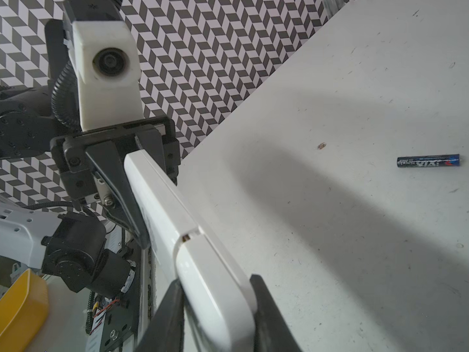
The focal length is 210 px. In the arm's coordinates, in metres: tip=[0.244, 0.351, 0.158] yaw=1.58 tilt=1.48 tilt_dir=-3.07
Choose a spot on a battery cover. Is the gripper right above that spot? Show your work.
Battery cover: at (209, 276)
Spot straight below the gripper: (208, 292)
Gap right in the image ≈ 0.014 m
Gap up in the image ≈ -0.007 m, after correcting for the viewing angle (in raw pixels, the point is above the landing spot)
Image right, in the arm's axes = (cos(yaw), sin(yaw)) = (cos(1.58), sin(1.58)) = (-0.009, 1.000)
Image up, in the arm's axes = (-sin(yaw), cos(yaw)) = (-1.000, -0.009)
Move = gap right · image right + gap up · image up = 0.014 · (-0.009, 1.000) + (-0.007) · (-1.000, -0.009) = (0.007, 0.014) m
New position = tip + move = (0.244, 0.351) + (0.007, 0.014) = (0.251, 0.365) m
Distance to move = √(0.007² + 0.014²) = 0.016 m
Lined up (within 0.02 m)? 0.016 < 0.02, so yes
